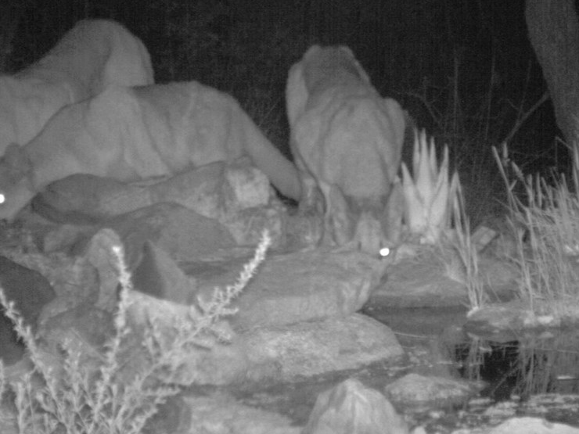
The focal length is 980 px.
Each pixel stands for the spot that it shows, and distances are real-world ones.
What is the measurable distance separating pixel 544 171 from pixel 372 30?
23.0 ft

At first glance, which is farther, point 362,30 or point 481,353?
point 362,30

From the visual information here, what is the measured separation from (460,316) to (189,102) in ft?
13.1

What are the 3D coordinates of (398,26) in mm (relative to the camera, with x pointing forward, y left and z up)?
(20381, -2268, 3966)

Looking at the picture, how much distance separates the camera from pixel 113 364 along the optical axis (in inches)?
153

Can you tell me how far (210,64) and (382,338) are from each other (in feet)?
38.0

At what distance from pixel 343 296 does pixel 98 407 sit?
2.89 metres

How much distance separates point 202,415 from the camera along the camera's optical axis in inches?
192

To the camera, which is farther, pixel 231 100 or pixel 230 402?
pixel 231 100

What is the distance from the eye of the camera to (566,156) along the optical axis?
1508 cm

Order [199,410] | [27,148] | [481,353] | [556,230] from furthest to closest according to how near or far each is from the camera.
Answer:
[27,148], [556,230], [481,353], [199,410]

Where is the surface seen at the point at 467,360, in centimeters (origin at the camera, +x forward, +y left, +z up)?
(587, -106, -86)

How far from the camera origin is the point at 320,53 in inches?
416

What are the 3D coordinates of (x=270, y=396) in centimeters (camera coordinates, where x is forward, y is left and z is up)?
(534, 10, -97)

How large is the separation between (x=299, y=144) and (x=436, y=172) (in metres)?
1.32

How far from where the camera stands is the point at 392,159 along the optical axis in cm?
905

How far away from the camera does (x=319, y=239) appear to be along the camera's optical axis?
8461 millimetres

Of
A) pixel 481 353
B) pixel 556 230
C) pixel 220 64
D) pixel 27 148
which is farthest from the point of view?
pixel 220 64

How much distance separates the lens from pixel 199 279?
249 inches

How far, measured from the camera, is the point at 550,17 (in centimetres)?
1069

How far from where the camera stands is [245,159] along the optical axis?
873 centimetres

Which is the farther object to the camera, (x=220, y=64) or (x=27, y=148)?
(x=220, y=64)

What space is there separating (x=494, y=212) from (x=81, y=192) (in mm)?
4771
